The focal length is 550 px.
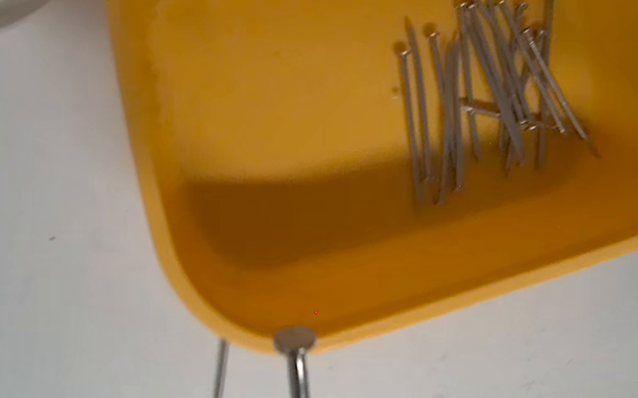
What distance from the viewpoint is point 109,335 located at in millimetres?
235

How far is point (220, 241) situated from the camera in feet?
0.808

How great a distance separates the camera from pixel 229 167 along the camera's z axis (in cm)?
24.6

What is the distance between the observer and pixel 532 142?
0.291 m

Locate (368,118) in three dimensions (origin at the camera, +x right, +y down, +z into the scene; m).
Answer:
(0.024, -0.036, 0.265)

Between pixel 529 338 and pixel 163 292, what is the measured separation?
0.619 ft

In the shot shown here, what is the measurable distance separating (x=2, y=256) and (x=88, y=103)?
0.067 m

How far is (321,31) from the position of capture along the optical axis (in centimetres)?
25.7

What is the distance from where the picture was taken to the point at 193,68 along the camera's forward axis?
0.241 meters

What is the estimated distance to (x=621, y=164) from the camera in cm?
27.2

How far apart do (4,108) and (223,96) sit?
0.087 metres

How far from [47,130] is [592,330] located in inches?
11.35

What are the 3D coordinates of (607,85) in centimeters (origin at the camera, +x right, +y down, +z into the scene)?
(14.8, -5.5, 28.5)

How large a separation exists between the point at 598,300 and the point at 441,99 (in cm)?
14.0

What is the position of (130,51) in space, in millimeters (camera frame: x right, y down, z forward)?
(-60, -44, 176)

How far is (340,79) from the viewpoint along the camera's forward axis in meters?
0.261

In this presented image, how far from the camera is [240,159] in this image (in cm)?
24.8

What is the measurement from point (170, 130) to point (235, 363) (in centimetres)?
10.1
